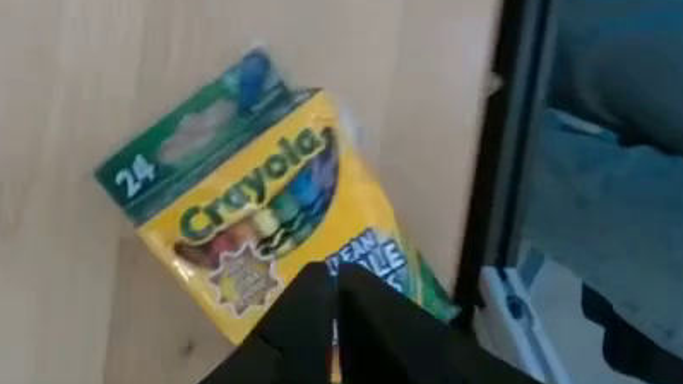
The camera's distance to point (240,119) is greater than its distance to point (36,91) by 2.9 centimeters.
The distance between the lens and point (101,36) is 16.7 centimeters.
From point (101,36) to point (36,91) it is 2.6 centimeters.
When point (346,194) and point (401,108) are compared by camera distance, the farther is point (401,108).
